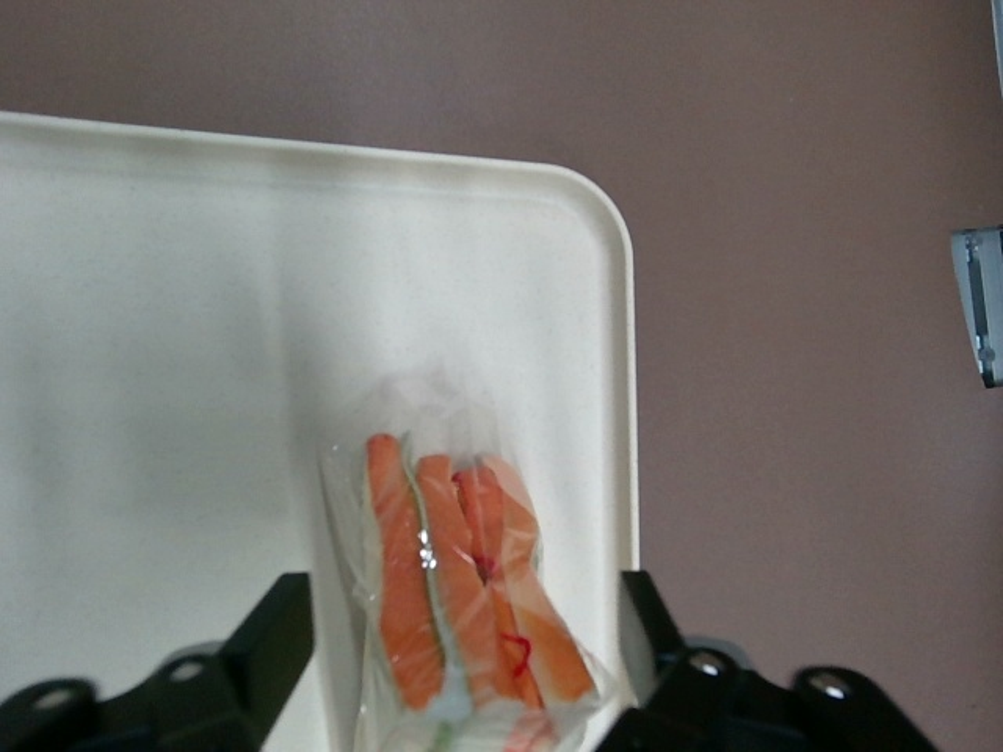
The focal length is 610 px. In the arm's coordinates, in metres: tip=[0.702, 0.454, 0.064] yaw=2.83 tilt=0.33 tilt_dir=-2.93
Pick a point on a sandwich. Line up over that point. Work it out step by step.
Sandwich: at (463, 605)
Going straight down, the gripper lands at: (460, 570)
Error right in the image ≈ 0.001 m
Error up in the image ≈ -0.008 m
Image right, in the arm's axes = (cos(yaw), sin(yaw)) = (cos(2.83), sin(2.83)) = (-0.952, 0.307)
Image up, in the arm's axes = (-sin(yaw), cos(yaw)) = (-0.307, -0.952)
Move = error right * image right + error up * image up = 0.001 * (-0.952, 0.307) + (-0.008) * (-0.307, -0.952) = (0.002, 0.008) m
Goal = tip + move = (0.702, 0.454) + (0.002, 0.008) = (0.704, 0.462) m
Length of the move = sqrt(0.002^2 + 0.008^2) = 0.008 m
Lined up already (within 0.02 m)? 0.008 < 0.02, so yes
